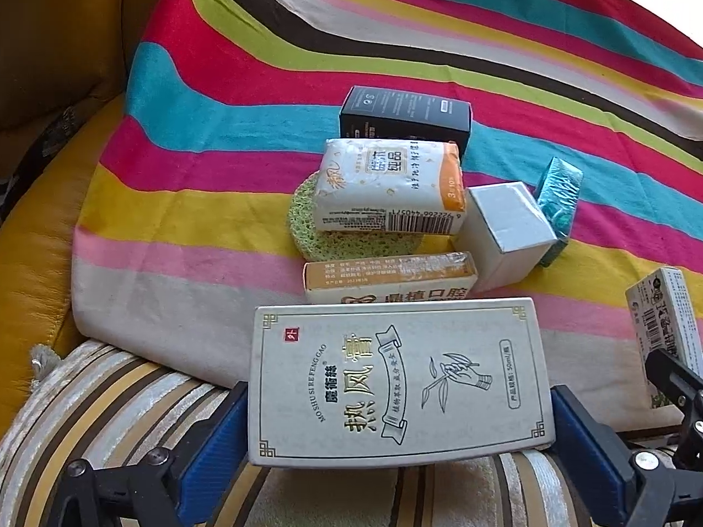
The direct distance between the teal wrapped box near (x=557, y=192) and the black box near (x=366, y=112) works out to 0.126 m.
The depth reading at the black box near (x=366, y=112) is 0.191 m.
